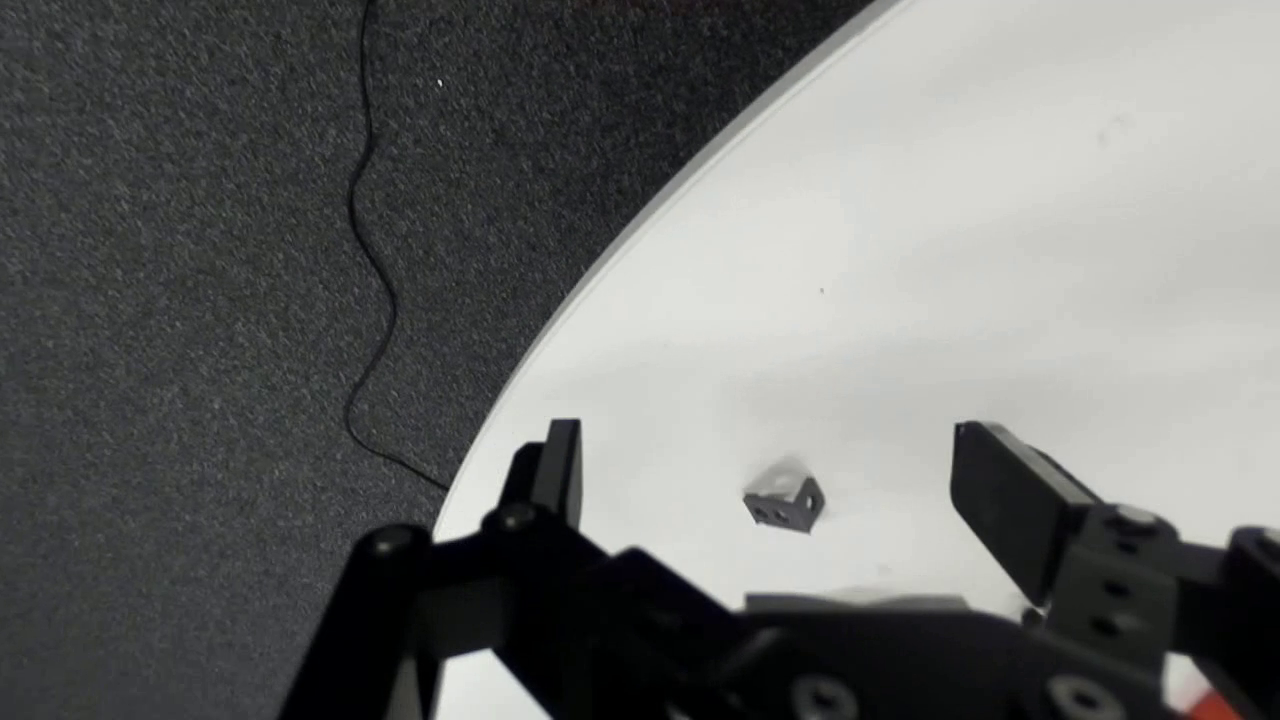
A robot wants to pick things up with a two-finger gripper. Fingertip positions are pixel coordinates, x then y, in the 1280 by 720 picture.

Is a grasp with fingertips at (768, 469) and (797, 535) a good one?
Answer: Yes

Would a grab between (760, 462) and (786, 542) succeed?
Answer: Yes

